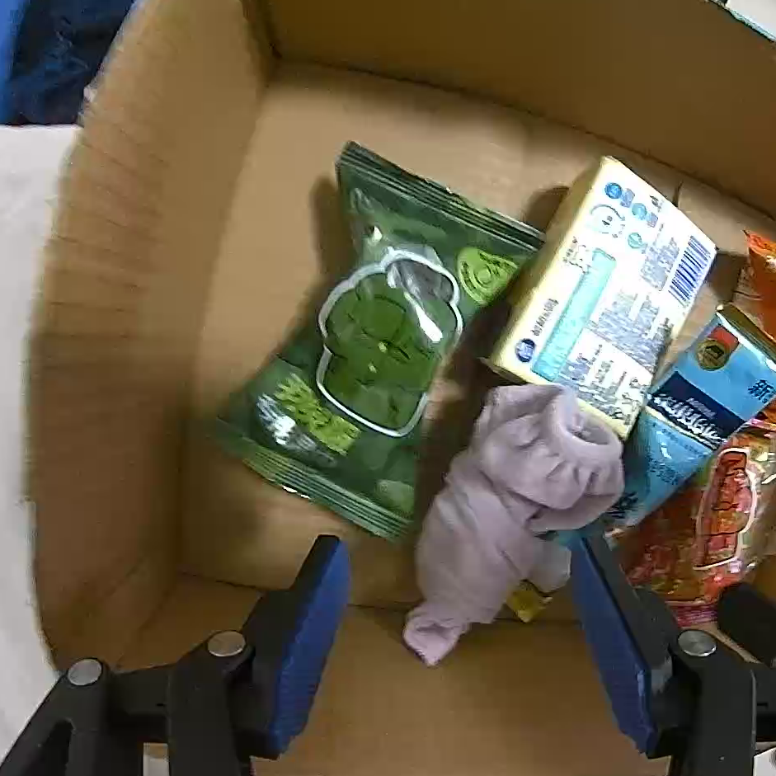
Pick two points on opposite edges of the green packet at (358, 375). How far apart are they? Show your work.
True span ≈ 13.0 cm
Edge pixels: (303, 495), (446, 189)
Span in pixels = √((446 - 303)² + (495 - 189)²) = 338 px
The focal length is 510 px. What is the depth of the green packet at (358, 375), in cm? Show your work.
Distance = focal length × true span / span in pixels = 510 × 13.0 / 338 = 19.6 cm
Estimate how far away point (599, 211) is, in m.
0.183
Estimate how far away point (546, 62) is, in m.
0.164
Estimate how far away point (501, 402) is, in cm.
18.1
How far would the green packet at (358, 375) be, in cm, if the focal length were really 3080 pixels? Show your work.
Distance = focal length × true span / span in pixels = 3080 × 13.0 / 338 = 118.5 cm
